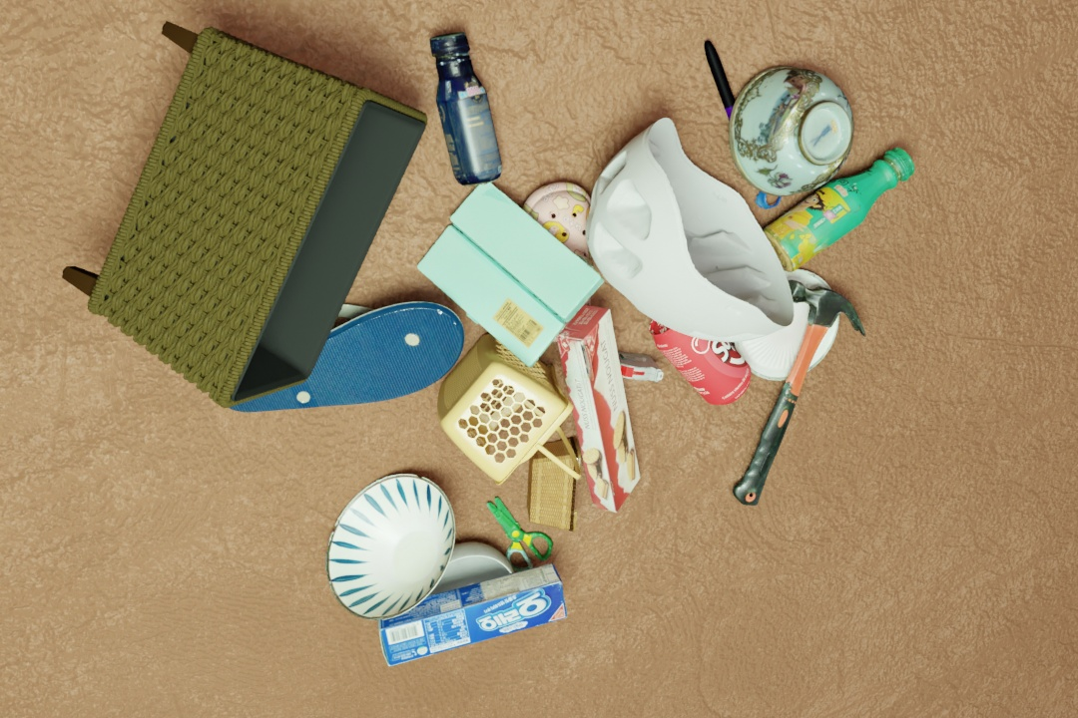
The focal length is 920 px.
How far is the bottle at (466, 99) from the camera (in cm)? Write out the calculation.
Edge pixels: (447, 33), (480, 183)
Physical size ≈ 16.8 cm
Apparent size = √((480 − 447)² + (183 − 33)²) = 154 px
Depth = focal length × physical size / apparent size = 920 × 16.8 / 154 = 100.4 cm
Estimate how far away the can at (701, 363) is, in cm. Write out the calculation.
Edge pixels: (655, 322), (732, 402)
Physical size ≈ 14.4 cm
Apparent size = √((732 − 655)² + (402 − 322)²) = 111 px
Depth = focal length × physical size / apparent size = 920 × 14.4 / 111 = 119.4 cm
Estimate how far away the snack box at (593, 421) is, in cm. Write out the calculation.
Edge pixels: (579, 310), (617, 511)
Physical size ≈ 25.3 cm
Apparent size = √((617 − 579)² + (511 − 310)²) = 205 px
Depth = focal length × physical size / apparent size = 920 × 25.3 / 205 = 113.5 cm
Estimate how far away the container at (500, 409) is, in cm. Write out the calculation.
Edge pixels: (496, 340), (496, 482)
Physical size ≈ 16.7 cm
Apparent size = 482 − 340 = 142 px
Depth = focal length × physical size / apparent size = 920 × 16.7 / 142 = 108.2 cm
